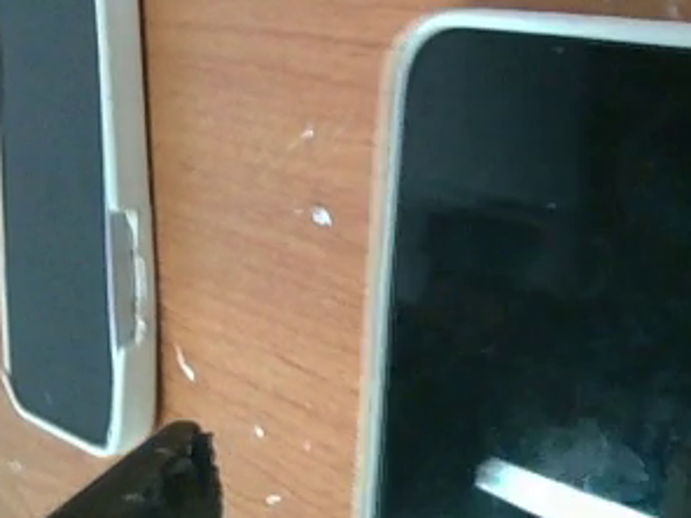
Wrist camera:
> Say the depth of the spot at (313, 472). (in mm)
Close to 214mm.
> I need the depth offset of the spot at (414, 250) relative to the spot at (654, 138), please. (in mm)
My estimate is 39mm.
> The spot at (115, 8) is how far from the camera? (in mm)
Somewhere near 237mm.
> What's the depth of the spot at (227, 117) in this frame? (in mm)
The spot at (227, 117) sits about 221mm away.
> Less than 500mm between the lens and the spot at (295, 353)?
Yes
> Estimate the camera's range to the spot at (391, 439). (in mm)
Approximately 173mm.
